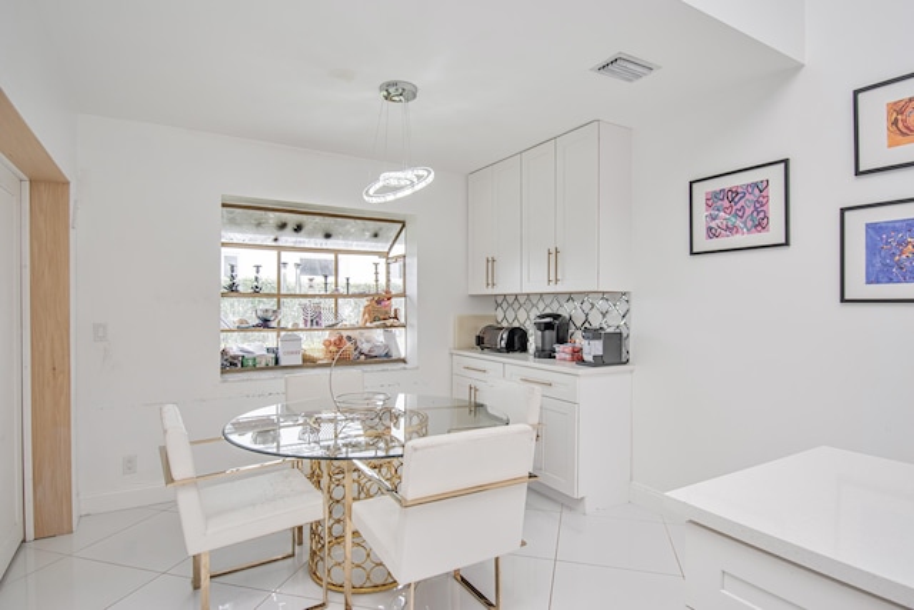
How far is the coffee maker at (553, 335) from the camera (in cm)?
361.1
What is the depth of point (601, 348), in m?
3.152
